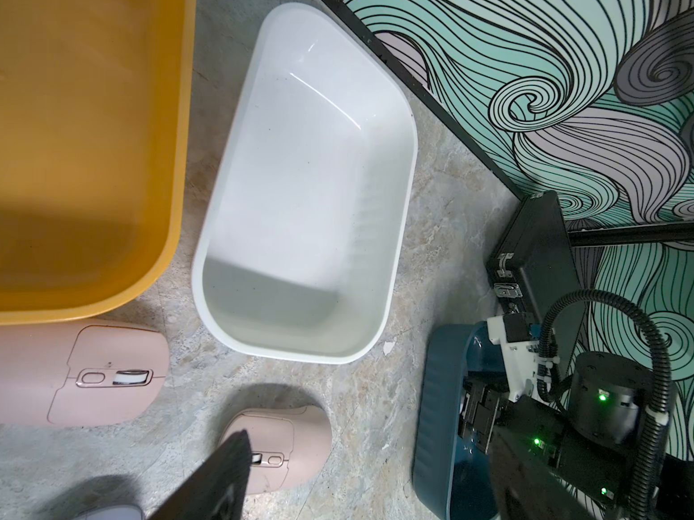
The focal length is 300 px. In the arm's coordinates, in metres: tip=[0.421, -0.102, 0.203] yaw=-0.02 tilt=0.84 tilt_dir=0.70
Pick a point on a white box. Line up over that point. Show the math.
White box: at (300, 356)
Spot straight below the gripper: (216, 345)
Gap right in the image ≈ 0.042 m
Gap up in the image ≈ -0.003 m
Image right, in the arm's axes = (cos(yaw), sin(yaw)) = (cos(-0.02), sin(-0.02)) = (1.000, -0.020)
Image up, in the arm's axes = (-sin(yaw), cos(yaw)) = (0.020, 1.000)
Move = gap right × image right + gap up × image up = 0.042 × (1.000, -0.020) + (-0.003) × (0.020, 1.000) = (0.042, -0.004) m
Goal = tip + move = (0.421, -0.102) + (0.042, -0.004) = (0.463, -0.106) m
Length of the move = √(0.042² + (-0.004)²) = 0.042 m
Lined up before moving (within 0.02 m)? 0.042 ≥ 0.02, so no
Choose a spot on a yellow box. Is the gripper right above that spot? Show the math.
Yellow box: at (168, 191)
Spot straight below the gripper: (216, 345)
Gap right in the image ≈ -0.041 m
Gap up in the image ≈ 0.096 m
Image right, in the arm's axes = (cos(yaw), sin(yaw)) = (cos(-0.02), sin(-0.02)) = (1.000, -0.020)
Image up, in the arm's axes = (-sin(yaw), cos(yaw)) = (0.020, 1.000)
Move = gap right × image right + gap up × image up = -0.041 × (1.000, -0.020) + 0.096 × (0.020, 1.000) = (-0.039, 0.097) m
Goal = tip + move = (0.421, -0.102) + (-0.039, 0.097) = (0.382, -0.005) m
Length of the move = √((-0.039)² + 0.097²) = 0.105 m
Lined up (within 0.02 m)? 0.105 ≥ 0.02, so no
